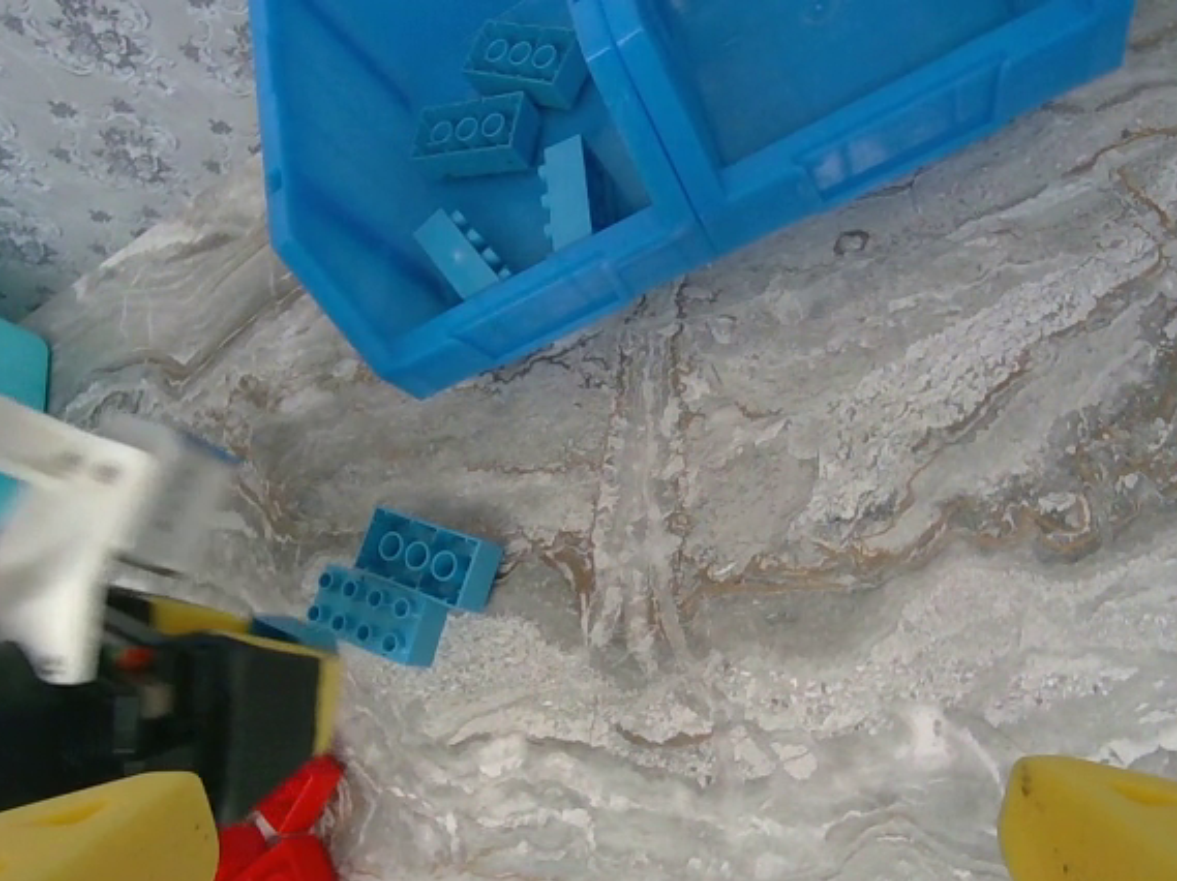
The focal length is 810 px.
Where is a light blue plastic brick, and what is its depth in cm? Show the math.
Location: (451, 567)
Opposite edges: (419, 589), (439, 528)
Apparent size = √((439 − 419)² + (589 − 528)²) = 64 px
Real size ≈ 2.9 cm
Distance from the camera = focal length × real size ÷ apparent size = 810 × 2.9 ÷ 64 = 36.7 cm
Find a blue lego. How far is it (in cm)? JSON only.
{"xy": [483, 135], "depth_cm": 41.3}
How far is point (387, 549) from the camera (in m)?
0.372
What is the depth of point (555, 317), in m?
0.344
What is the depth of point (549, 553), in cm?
35.8
